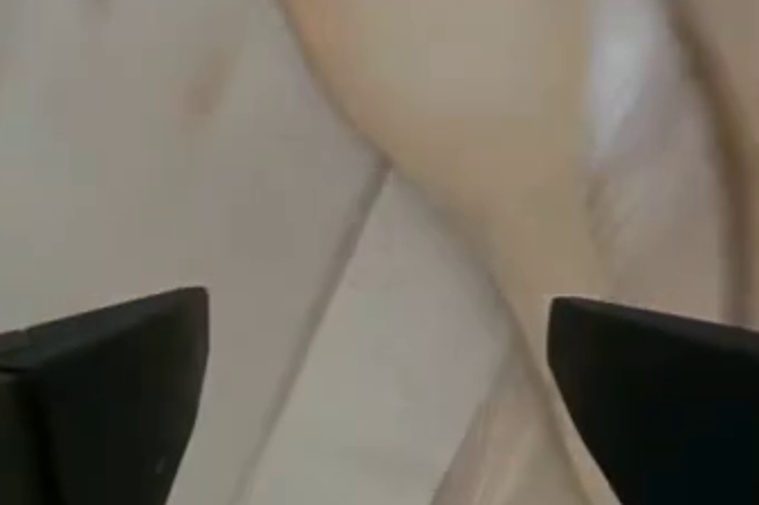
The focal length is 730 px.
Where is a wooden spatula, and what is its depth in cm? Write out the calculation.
Position in the image: (434, 59)
Opposite edges: (335, 98), (586, 0)
Apparent size = √((586 - 335)² + (98 - 0)²) = 269 px
Physical size ≈ 5.9 cm
Depth = focal length × physical size / apparent size = 730 × 5.9 / 269 = 16.0 cm
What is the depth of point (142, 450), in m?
0.083
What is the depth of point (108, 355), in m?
0.074
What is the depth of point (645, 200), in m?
0.168
